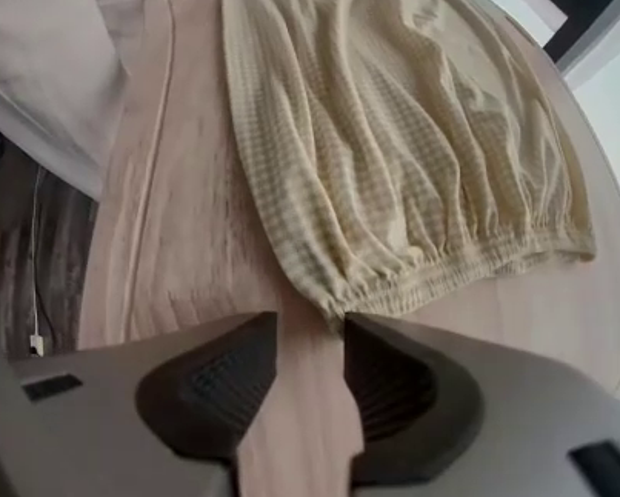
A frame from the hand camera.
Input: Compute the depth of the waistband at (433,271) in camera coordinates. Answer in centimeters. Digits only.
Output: 12.8
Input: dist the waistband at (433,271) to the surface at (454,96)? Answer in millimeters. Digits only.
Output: 145
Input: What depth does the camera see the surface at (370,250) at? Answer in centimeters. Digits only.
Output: 12.9
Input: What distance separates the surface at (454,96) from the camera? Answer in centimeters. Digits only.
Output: 14.5
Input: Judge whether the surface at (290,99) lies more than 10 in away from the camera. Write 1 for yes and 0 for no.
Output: 0
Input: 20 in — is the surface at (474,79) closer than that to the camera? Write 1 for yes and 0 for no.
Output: 1
